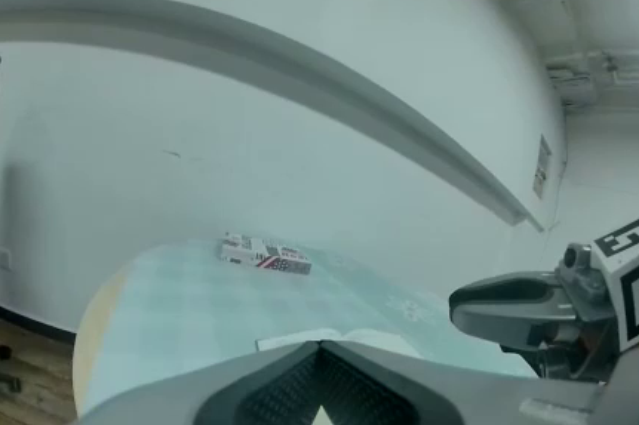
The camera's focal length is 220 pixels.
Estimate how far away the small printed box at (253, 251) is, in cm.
60.4
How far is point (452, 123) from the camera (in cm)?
98.9
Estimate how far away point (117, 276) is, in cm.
32.1
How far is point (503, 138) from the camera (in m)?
1.170
